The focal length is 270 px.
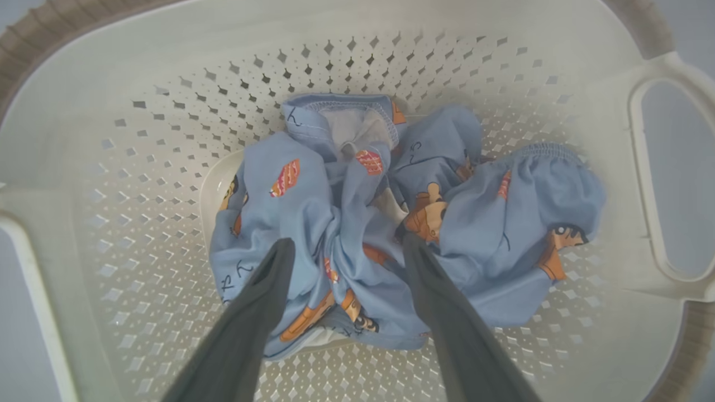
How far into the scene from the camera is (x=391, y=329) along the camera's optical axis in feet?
0.548

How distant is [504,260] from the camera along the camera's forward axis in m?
0.151

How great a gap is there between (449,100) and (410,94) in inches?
1.09

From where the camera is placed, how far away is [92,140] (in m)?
0.112

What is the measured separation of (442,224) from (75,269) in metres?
0.179

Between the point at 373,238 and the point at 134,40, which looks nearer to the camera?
the point at 134,40

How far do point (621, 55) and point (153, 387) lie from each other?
0.904 ft

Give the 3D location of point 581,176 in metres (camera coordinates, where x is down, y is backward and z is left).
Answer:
(-0.011, -0.151, -0.125)

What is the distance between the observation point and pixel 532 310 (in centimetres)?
15.7

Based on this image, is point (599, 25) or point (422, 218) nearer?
point (599, 25)

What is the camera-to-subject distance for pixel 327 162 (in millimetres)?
176

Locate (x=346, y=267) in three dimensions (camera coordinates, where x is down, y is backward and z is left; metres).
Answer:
(0.037, -0.142, 0.005)

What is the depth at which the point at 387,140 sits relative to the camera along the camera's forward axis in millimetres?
197

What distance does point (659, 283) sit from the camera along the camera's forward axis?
127 mm

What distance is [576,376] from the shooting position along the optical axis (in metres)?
0.151

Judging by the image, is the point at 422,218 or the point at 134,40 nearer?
the point at 134,40

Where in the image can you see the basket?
[168,112]

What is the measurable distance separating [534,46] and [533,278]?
4.73 inches
